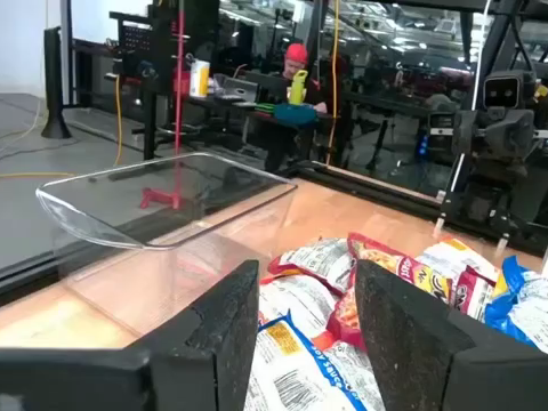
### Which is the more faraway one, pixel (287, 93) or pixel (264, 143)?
pixel (264, 143)

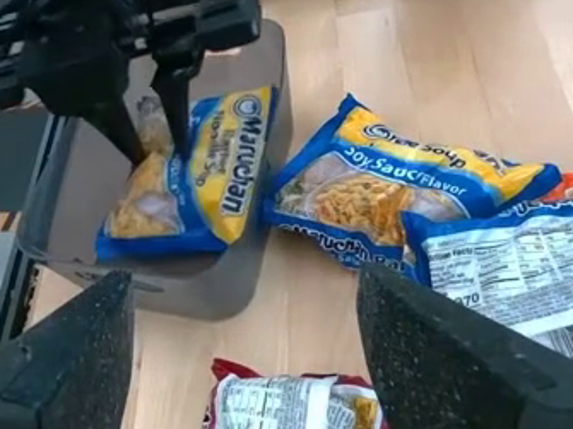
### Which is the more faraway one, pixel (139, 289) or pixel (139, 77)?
pixel (139, 77)

